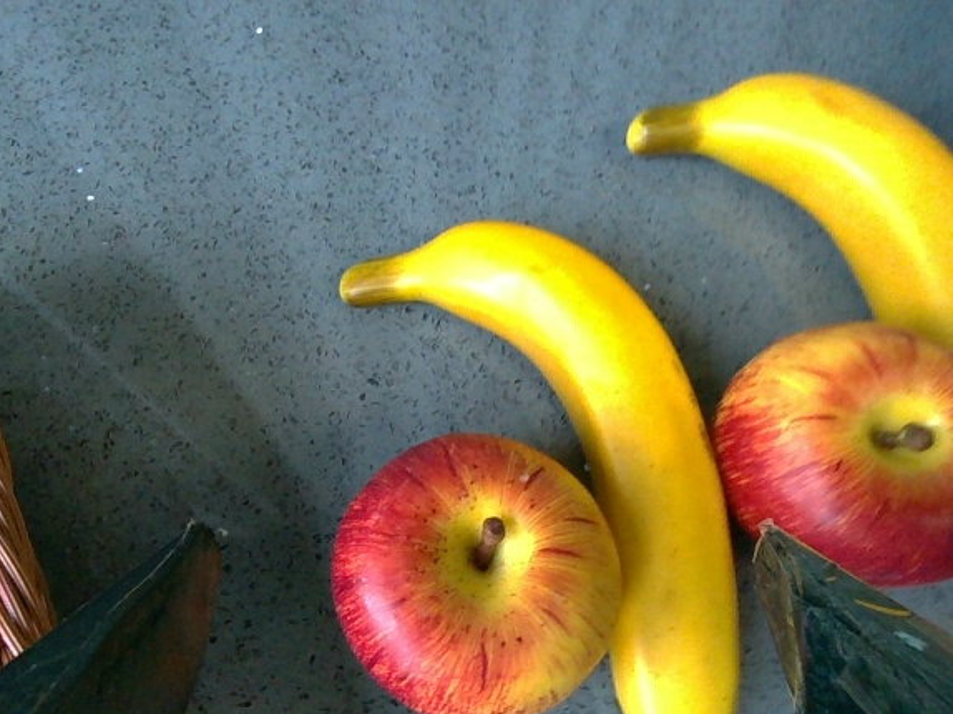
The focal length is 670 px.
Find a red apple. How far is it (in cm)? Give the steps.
Location: (478, 565)
Endpoints: (373, 476), (580, 683)
Size in the image = √((580 - 373)² + (683 - 476)²) = 293 px
Physical size ≈ 6.8 cm
Depth = focal length × physical size / size in the image = 670 × 6.8 / 293 = 15.5 cm
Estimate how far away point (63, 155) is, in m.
0.278
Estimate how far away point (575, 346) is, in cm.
20.4
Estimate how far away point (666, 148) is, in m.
0.261
